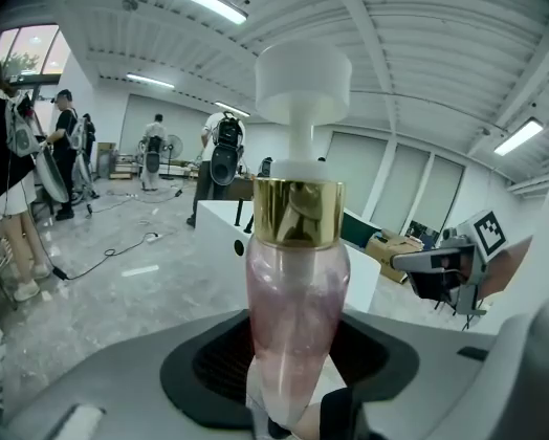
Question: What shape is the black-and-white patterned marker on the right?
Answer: The marker is square.

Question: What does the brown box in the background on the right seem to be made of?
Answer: Cardboard

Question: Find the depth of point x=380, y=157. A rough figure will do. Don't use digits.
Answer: eleven feet

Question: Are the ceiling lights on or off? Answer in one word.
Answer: On

